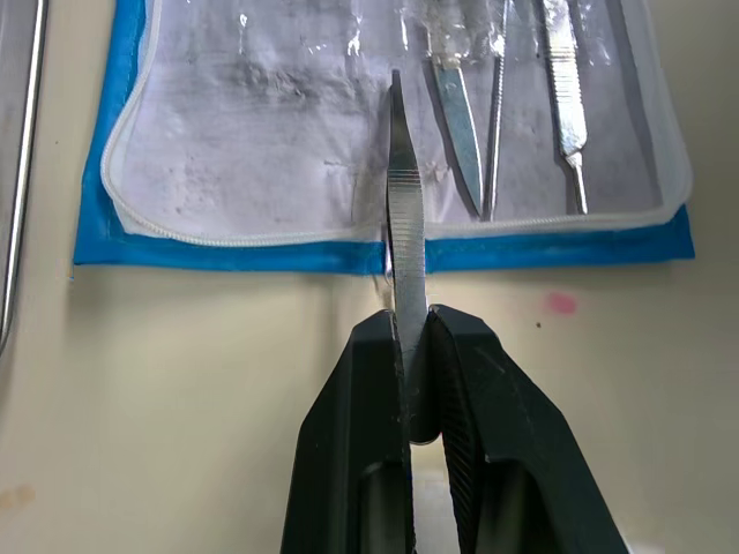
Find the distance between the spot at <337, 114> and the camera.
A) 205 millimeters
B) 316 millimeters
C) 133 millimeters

C) 133 millimeters

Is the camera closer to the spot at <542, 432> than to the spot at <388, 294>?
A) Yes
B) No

A) Yes

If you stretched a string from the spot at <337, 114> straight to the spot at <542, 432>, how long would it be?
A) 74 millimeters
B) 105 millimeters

B) 105 millimeters

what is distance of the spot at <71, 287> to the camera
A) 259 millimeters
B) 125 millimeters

B) 125 millimeters

